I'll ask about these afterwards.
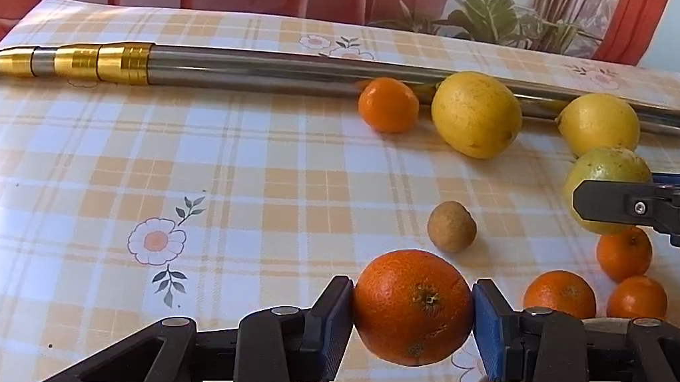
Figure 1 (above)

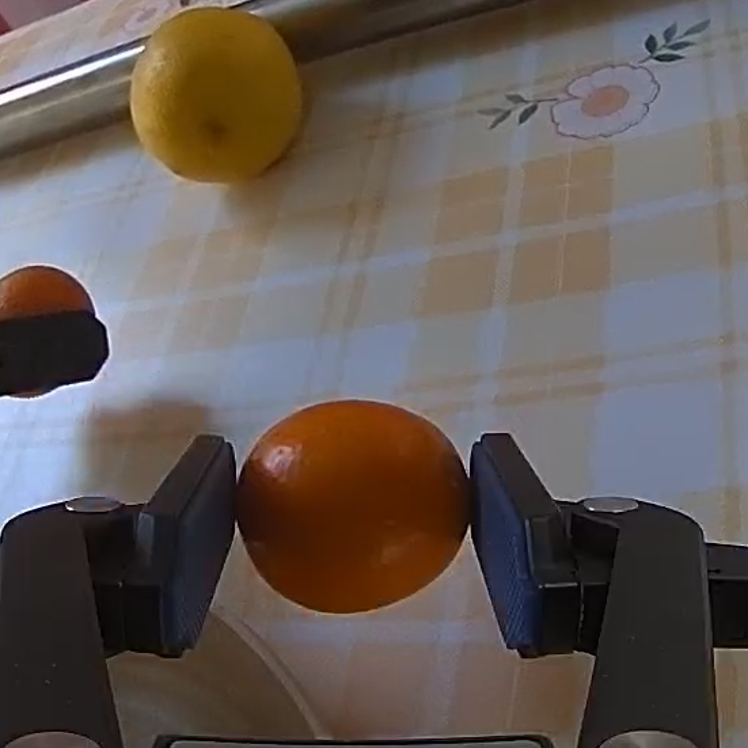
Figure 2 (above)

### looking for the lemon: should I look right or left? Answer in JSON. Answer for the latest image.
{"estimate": "left"}

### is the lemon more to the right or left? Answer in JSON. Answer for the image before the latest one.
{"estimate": "right"}

